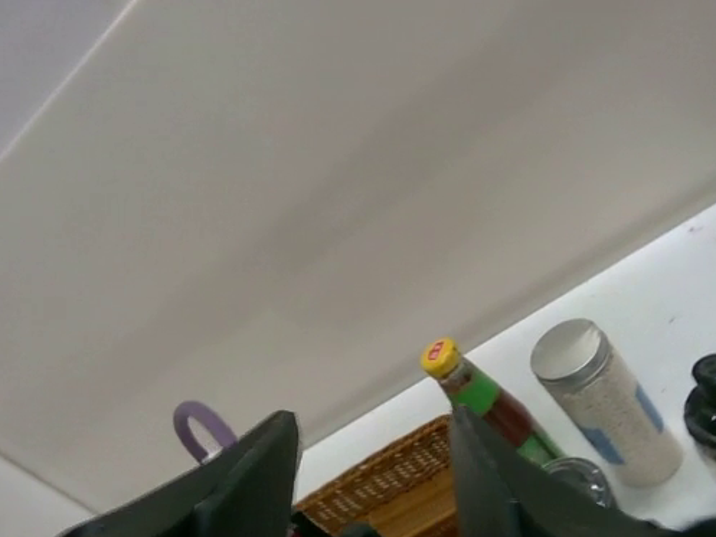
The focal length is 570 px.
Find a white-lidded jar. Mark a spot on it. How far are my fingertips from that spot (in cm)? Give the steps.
Where the fingertips would meet: at (372, 421), depth ≈ 14.9 cm
White-lidded jar: at (576, 363), depth ≈ 39.7 cm
Ahead = object depth - fingertip depth = 39.7 - 14.9 = 24.8 cm
Right of the fingertips ≈ 13.5 cm
Down from the fingertips ≈ -0.8 cm
Total distance = sqrt(ahead^2 + right^2 + down^2) = sqrt(24.8^2 + 13.5^2 + (-0.8)^2) = 28.2 cm
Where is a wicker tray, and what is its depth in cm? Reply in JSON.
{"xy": [399, 490], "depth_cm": 63.9}
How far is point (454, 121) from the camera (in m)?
0.61
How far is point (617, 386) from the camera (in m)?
0.41
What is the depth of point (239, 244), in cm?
69.8
